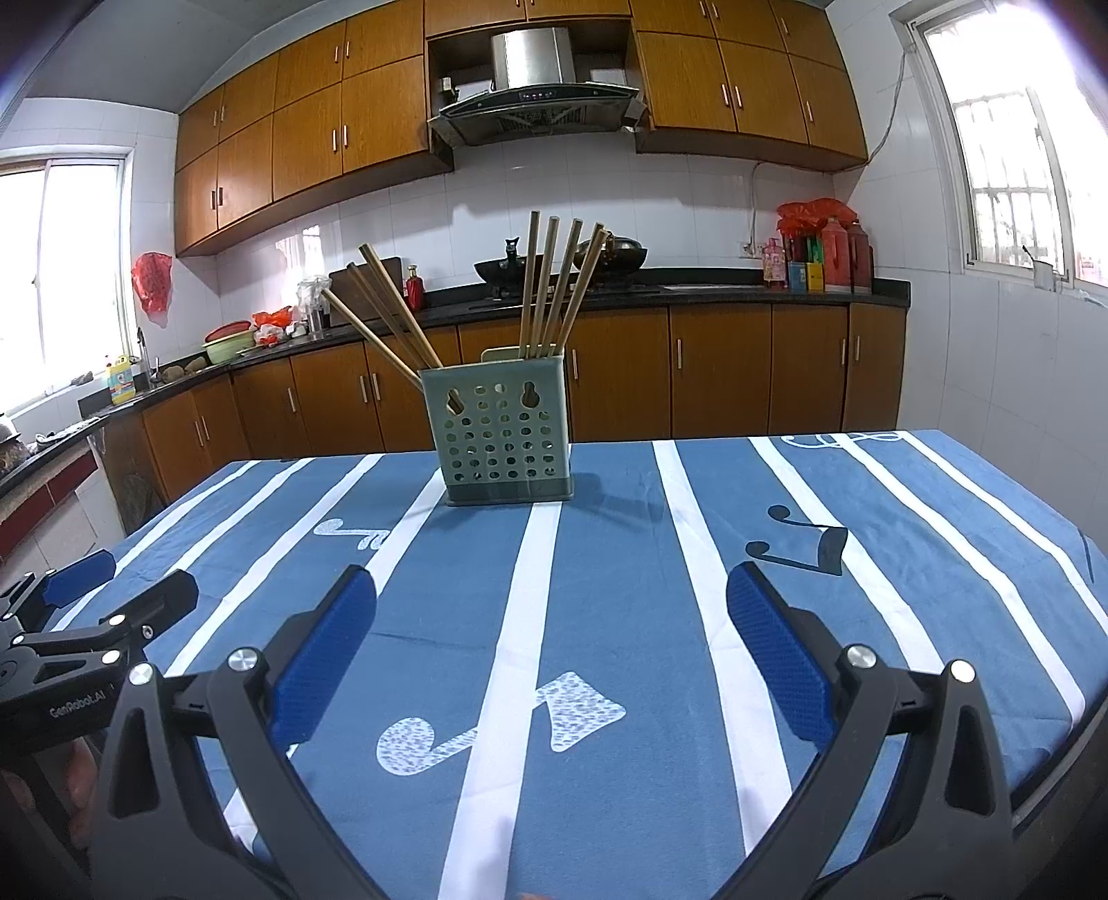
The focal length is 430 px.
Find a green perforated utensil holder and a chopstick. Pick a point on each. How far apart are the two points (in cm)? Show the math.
Green perforated utensil holder: pixel (505, 448), depth ≈ 40.8 cm
Chopstick: pixel (537, 320), depth ≈ 34.6 cm
Difference across the image ≈ 11.2 cm
Depth difference = 40.8 - 34.6 = 6.2 cm
Total distance = sqrt(difference across the image^2 + depth difference^2) = sqrt(11.2^2 + 6.2^2) = 12.8 cm
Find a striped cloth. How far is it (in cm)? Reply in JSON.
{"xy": [552, 714], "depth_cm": 20.1}
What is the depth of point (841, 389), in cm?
149.9
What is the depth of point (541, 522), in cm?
39.0
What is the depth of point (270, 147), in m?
1.31
